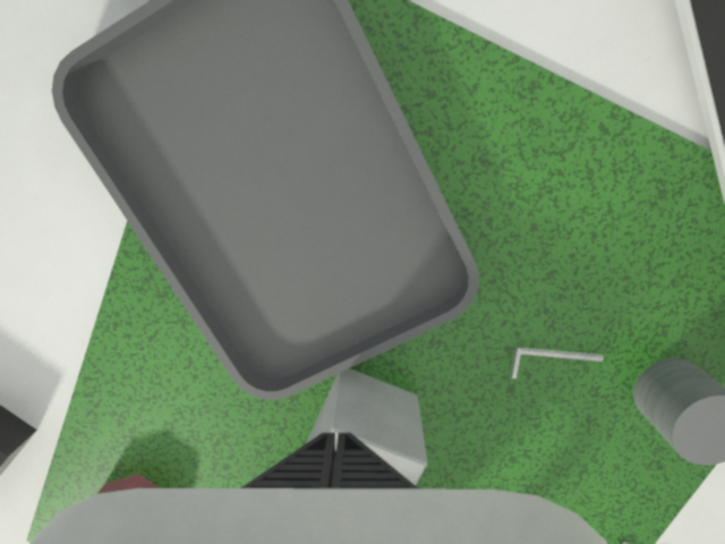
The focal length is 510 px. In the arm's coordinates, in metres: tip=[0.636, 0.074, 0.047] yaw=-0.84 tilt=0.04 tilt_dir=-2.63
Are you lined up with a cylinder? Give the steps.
Cylinder: pixel (684, 408)
Spot straight below the gripper: (354, 304)
Offset right in the picture ≈ 0.152 m
Offset up in the picture ≈ -0.039 m
Picture right, in the arm's axes = (cos(yaw), sin(yaw)) = (cos(-0.84), sin(-0.84)) = (0.667, -0.745)
Picture up, in the arm's axes = (-sin(yaw), cos(yaw)) = (0.745, 0.667)
Move = offset right × picture right + offset up × picture up = 0.152 × (0.667, -0.745) + (-0.039) × (0.745, 0.667) = (0.072, -0.139) m
Goal = tip + move = (0.636, 0.074) + (0.072, -0.139) = (0.708, -0.065) m
Distance to move = √(0.072² + (-0.139)²) = 0.157 m
Lined up (within 0.02 m)? 0.157 ≥ 0.02, so no
